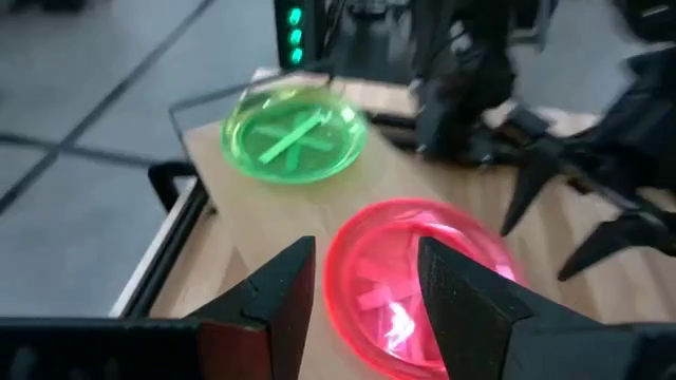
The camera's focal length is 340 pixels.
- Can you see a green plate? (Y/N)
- Y
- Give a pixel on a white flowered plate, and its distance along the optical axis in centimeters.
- I can't spot any white flowered plate.
